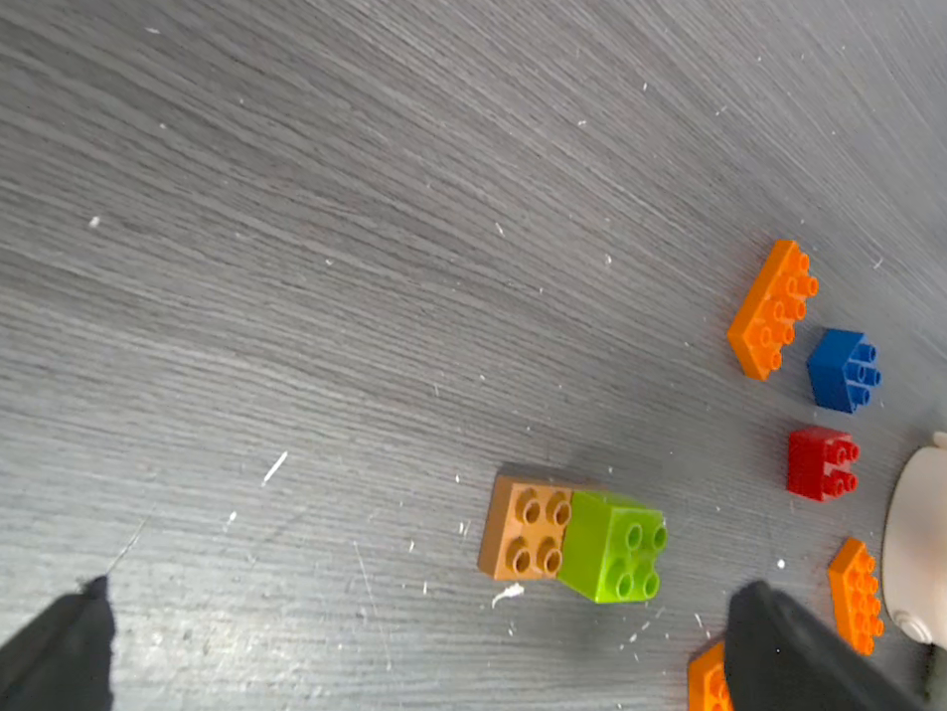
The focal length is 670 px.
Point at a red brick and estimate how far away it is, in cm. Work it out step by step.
Position in the image: (823, 463)
Edge pixels: (822, 501), (824, 428)
Size in the image = sqrt((824 - 822)^2 + (501 - 428)^2) = 73 px
Actual size ≈ 3.7 cm
Distance = focal length * actual size / size in the image = 670 * 3.7 / 73 = 34.0 cm
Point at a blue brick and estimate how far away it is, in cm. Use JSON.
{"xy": [844, 370], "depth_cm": 36.6}
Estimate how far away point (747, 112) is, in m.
0.33
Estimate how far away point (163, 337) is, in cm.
17.3
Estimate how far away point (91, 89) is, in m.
0.16
